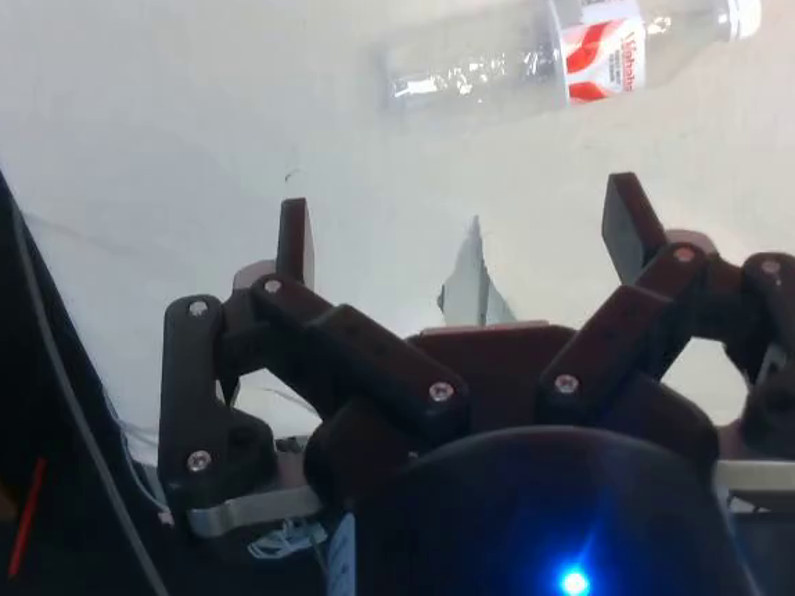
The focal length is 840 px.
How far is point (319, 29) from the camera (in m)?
0.561
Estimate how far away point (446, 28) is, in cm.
56.1
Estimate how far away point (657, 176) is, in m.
0.653
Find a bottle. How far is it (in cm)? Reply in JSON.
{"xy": [615, 38], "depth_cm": 50.2}
